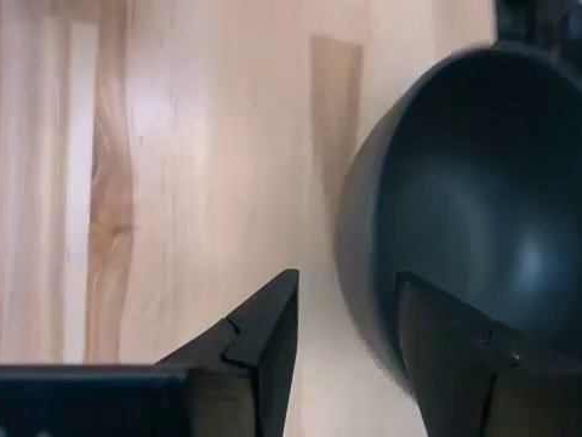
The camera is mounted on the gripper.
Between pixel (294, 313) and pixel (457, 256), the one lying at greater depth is pixel (457, 256).
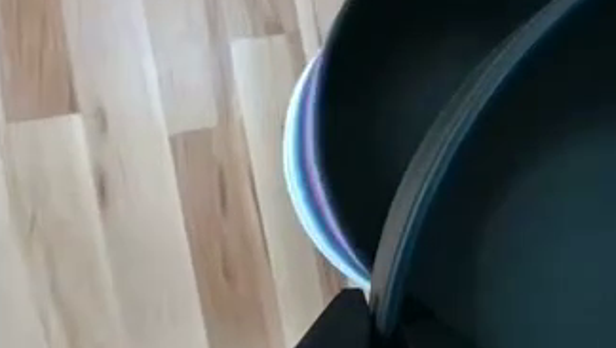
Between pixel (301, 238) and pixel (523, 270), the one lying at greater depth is pixel (301, 238).
